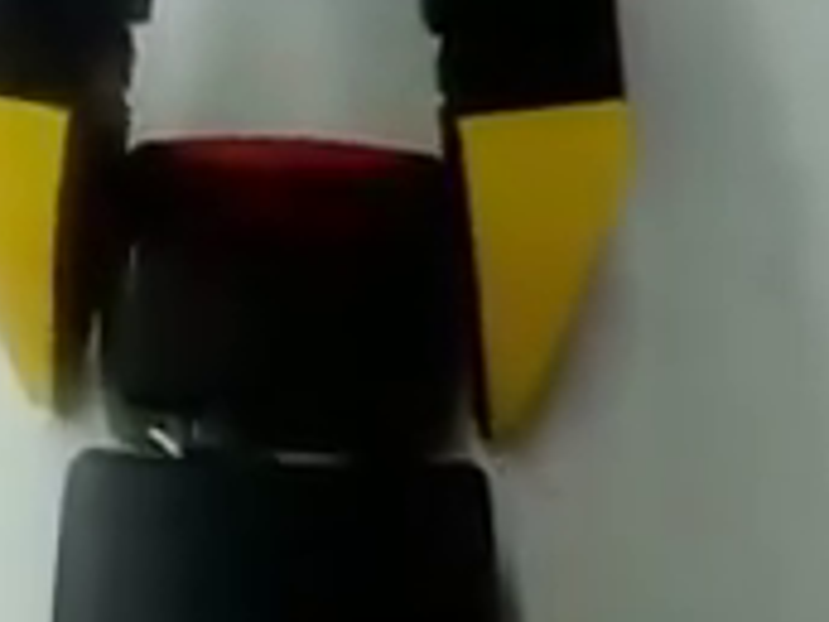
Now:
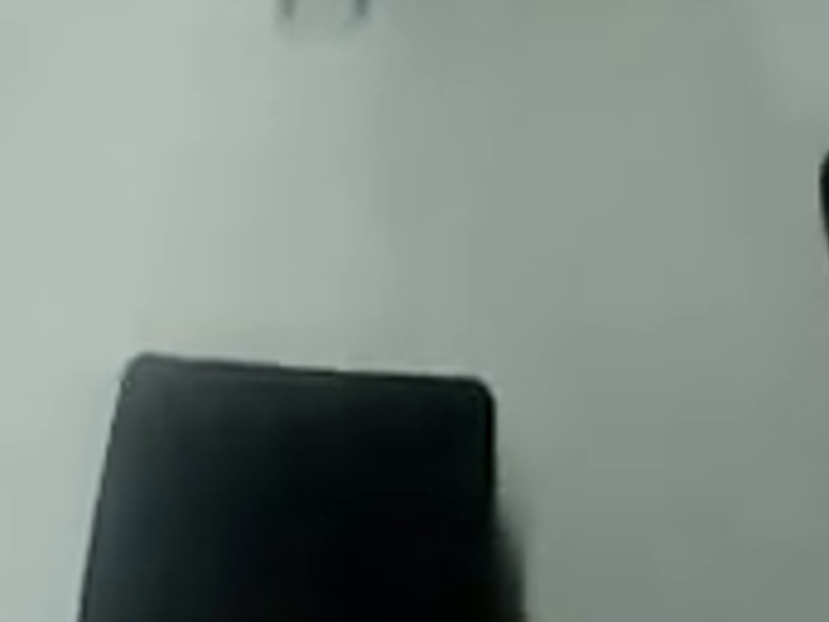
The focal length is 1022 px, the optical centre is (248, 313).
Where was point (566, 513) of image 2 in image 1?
out of view
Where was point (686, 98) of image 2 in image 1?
hidden
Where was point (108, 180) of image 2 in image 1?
out of view
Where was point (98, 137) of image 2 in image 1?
out of view
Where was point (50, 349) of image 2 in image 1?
out of view
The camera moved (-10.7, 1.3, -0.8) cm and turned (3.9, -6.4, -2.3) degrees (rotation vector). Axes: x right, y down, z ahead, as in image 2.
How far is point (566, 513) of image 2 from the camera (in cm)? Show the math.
In image 1: out of view, so can't triangulate
Depth by eye ~ 14.9 cm
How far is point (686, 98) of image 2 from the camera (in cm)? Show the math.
In image 1: hidden, so can't triangulate
Depth by eye ~ 20.2 cm
